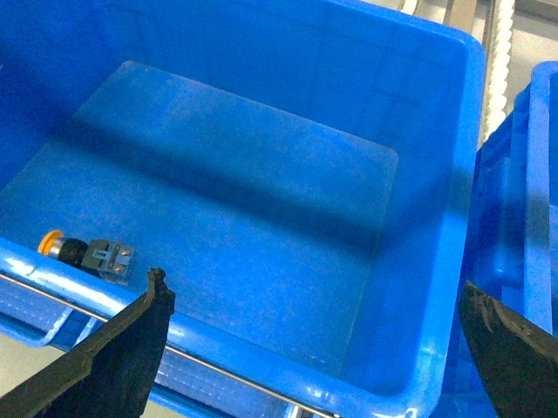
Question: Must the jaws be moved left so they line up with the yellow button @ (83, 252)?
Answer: yes

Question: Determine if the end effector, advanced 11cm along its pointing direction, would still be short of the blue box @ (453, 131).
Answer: yes

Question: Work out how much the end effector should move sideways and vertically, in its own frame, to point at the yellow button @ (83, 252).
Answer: 192mm left; 113mm down

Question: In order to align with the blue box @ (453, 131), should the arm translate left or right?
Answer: right

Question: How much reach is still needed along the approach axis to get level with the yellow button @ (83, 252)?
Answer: 174mm

